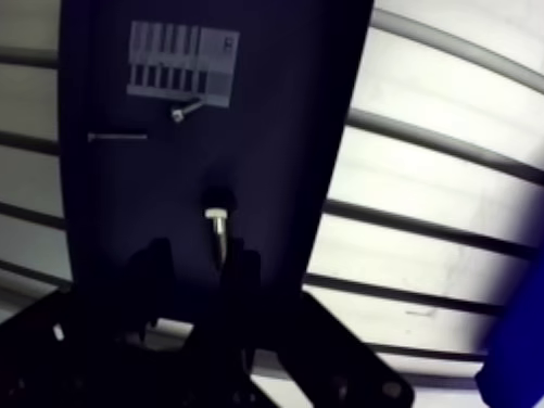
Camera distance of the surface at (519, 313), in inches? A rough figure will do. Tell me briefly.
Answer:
From where the picture was taken, the surface at (519, 313) is about 9 inches away.
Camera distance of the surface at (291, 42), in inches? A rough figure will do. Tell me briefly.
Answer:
From where the picture was taken, the surface at (291, 42) is about 7 inches away.
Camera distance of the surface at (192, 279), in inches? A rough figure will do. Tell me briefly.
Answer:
From where the picture was taken, the surface at (192, 279) is about 9 inches away.
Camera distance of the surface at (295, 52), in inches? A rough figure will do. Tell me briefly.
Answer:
From where the picture was taken, the surface at (295, 52) is about 7 inches away.
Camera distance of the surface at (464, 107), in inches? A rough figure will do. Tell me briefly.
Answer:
From where the picture was taken, the surface at (464, 107) is about 7 inches away.
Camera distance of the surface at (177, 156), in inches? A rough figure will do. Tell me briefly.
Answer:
From where the picture was taken, the surface at (177, 156) is about 8 inches away.
